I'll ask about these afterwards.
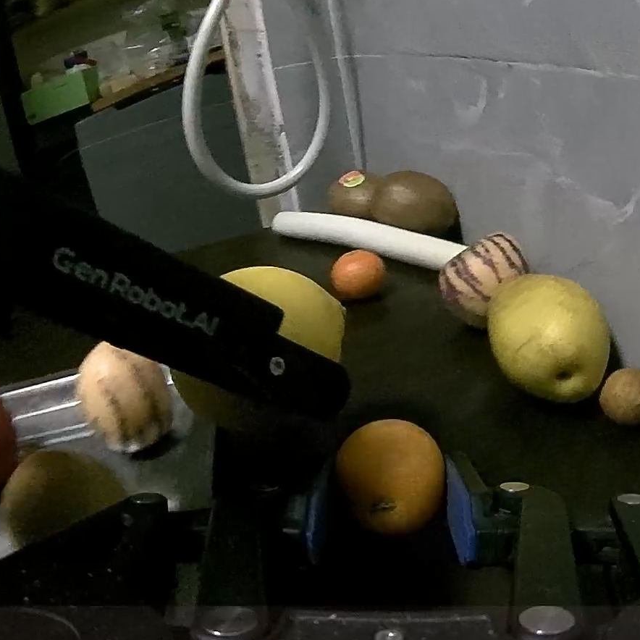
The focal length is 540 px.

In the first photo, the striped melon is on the right.
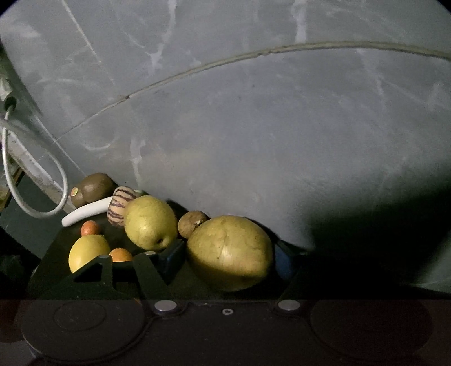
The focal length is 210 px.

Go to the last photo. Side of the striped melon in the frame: left.
